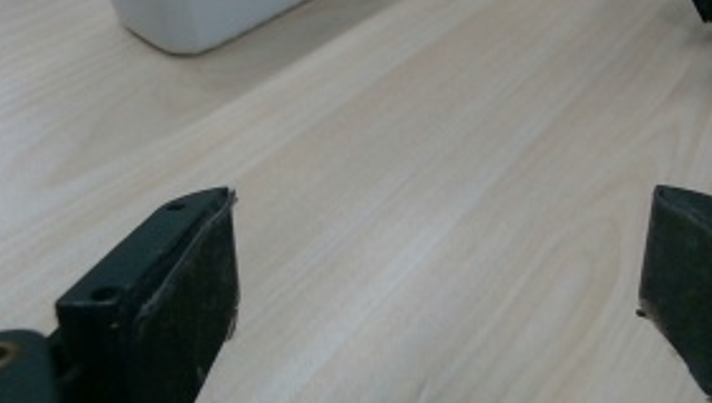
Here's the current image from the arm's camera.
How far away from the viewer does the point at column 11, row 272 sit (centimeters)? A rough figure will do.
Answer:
It's roughly 20 centimeters from the lens.
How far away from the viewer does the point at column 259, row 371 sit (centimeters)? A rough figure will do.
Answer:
It's roughly 18 centimeters from the lens.
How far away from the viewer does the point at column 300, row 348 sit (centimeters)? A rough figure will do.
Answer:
It's roughly 18 centimeters from the lens.
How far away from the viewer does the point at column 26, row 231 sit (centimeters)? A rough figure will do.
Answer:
It's roughly 21 centimeters from the lens.
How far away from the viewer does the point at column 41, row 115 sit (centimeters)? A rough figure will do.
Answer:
It's roughly 25 centimeters from the lens.
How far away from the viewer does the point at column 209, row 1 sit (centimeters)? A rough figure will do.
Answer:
It's roughly 26 centimeters from the lens.
